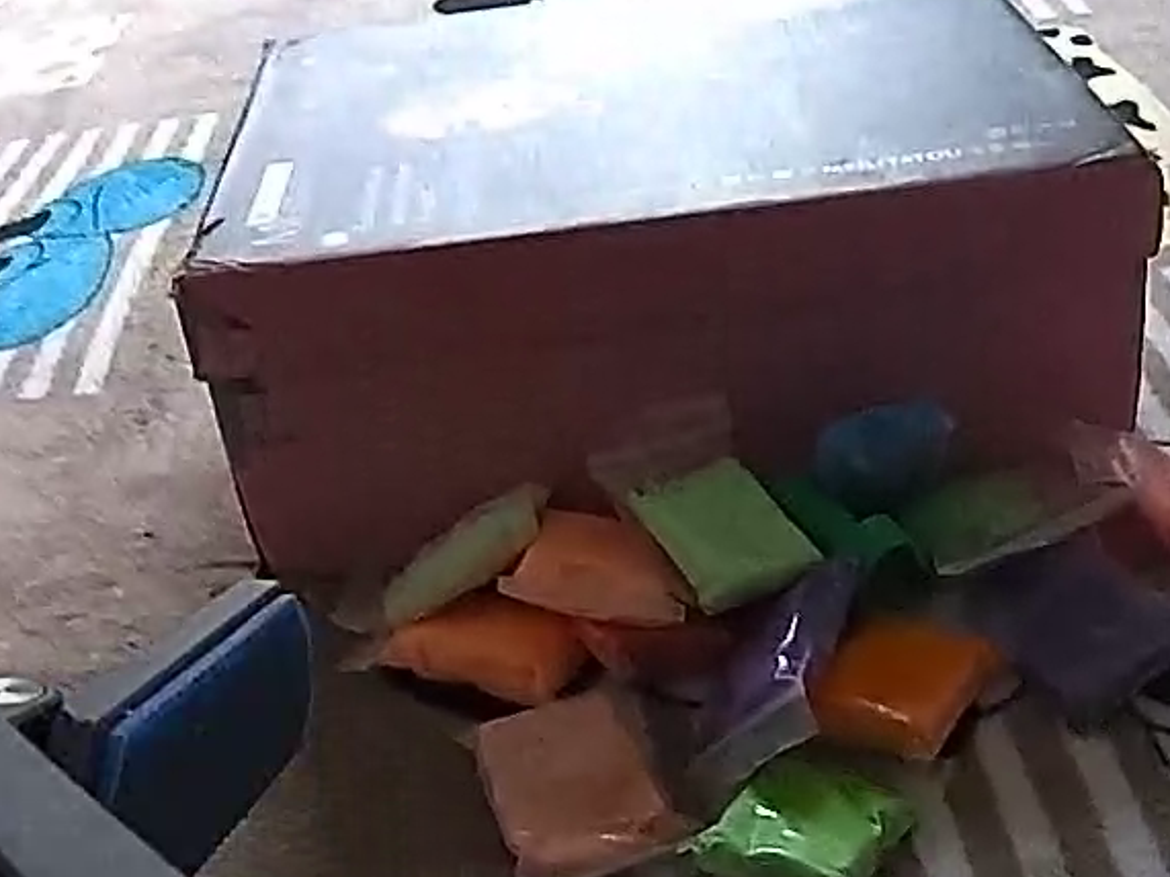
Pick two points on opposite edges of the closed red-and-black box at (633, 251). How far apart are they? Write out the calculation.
Physical size ≈ 27.7 cm
Edge pixels: (185, 343), (1139, 148)
Size in the image = √((1139 - 185)² + (343 - 148)²) = 974 px
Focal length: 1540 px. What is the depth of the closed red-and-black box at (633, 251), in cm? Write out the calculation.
Depth = focal length × physical size / size in the image = 1540 × 27.7 / 974 = 43.8 cm
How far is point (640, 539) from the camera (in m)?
0.417
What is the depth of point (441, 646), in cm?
39.9
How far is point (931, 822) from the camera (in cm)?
35.8
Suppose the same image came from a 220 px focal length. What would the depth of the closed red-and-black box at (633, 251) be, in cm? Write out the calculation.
Depth = focal length × physical size / size in the image = 220 × 27.7 / 974 = 6.3 cm
